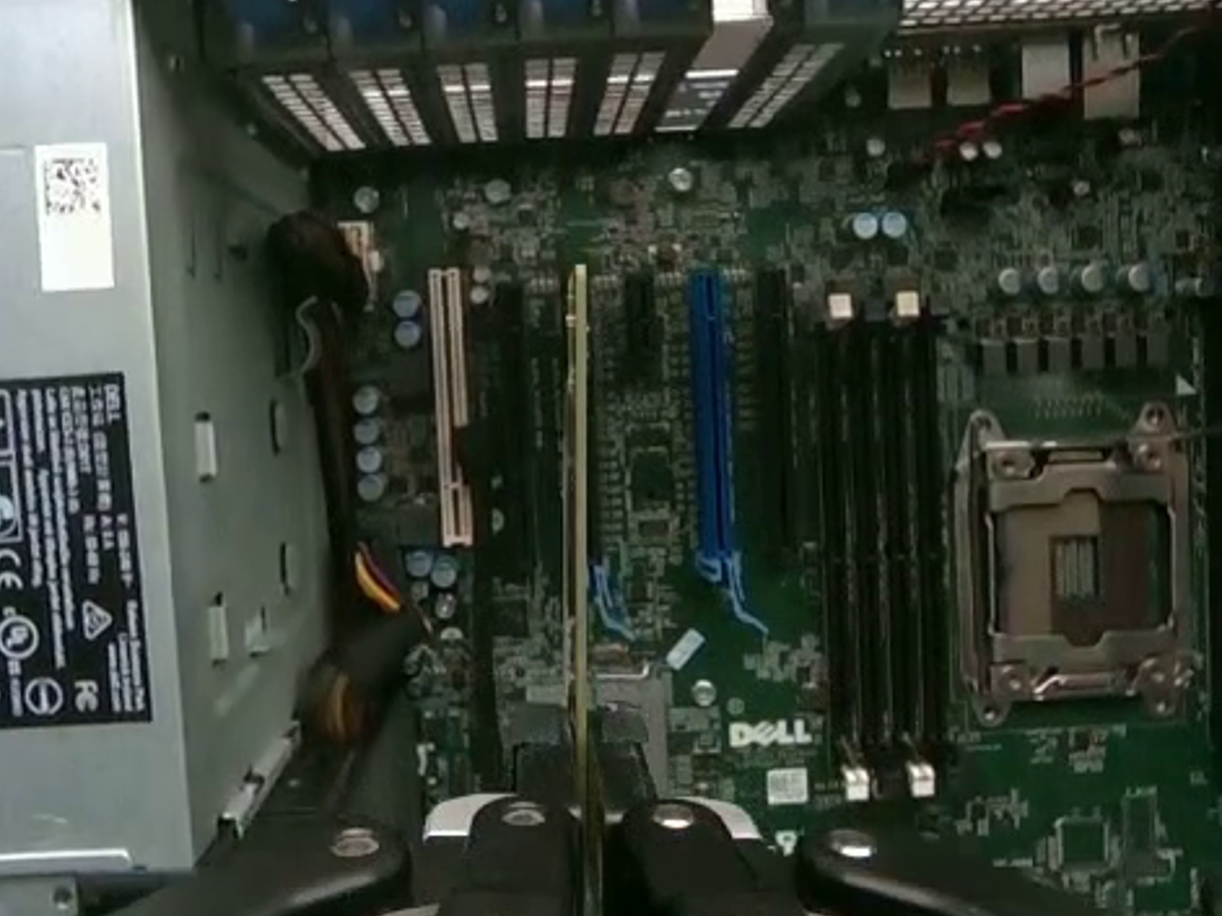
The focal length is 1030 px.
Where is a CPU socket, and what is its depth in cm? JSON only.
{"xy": [1075, 582], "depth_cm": 32.7}
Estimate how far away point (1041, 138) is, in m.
0.32
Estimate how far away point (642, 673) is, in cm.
32.6
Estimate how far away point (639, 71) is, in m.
0.24
